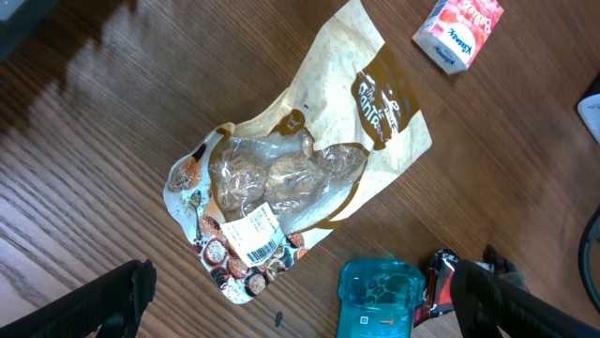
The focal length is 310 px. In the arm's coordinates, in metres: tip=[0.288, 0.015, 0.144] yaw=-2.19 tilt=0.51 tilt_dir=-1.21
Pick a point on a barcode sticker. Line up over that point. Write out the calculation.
Barcode sticker: pixel (258, 238)
Going straight down, the gripper lands at: (247, 211)
Error right in the image ≈ 0.009 m
Error up in the image ≈ -0.022 m
Image right, in the arm's axes = (cos(yaw), sin(yaw)) = (cos(-2.19), sin(-2.19)) = (-0.580, -0.814)
Image up, in the arm's axes = (-sin(yaw), cos(yaw)) = (0.814, -0.580)
Move = error right × image right + error up × image up = 0.009 × (-0.580, -0.814) + (-0.022) × (0.814, -0.580) = (-0.023, 0.005) m
Goal = tip + move = (0.288, 0.015) + (-0.023, 0.005) = (0.265, 0.020) m
Length of the move = √((-0.023)² + 0.005²) = 0.024 m
Lined up already (within 0.02 m)? 0.024 ≥ 0.02, so no
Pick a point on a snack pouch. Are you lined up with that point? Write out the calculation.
Snack pouch: pixel (292, 178)
Going straight down, the gripper lands at: (247, 211)
Error right in the image ≈ 0.032 m
Error up in the image ≈ 0.023 m
Image right, in the arm's axes = (cos(yaw), sin(yaw)) = (cos(-2.19), sin(-2.19)) = (-0.580, -0.814)
Image up, in the arm's axes = (-sin(yaw), cos(yaw)) = (0.814, -0.580)
Move = error right × image right + error up × image up = 0.032 × (-0.580, -0.814) + 0.023 × (0.814, -0.580) = (0.000, -0.039) m
Goal = tip + move = (0.288, 0.015) + (0.000, -0.039) = (0.288, -0.024) m
Length of the move = √(0.000² + (-0.039)²) = 0.039 m
Lined up (within 0.02 m)? 0.039 ≥ 0.02, so no
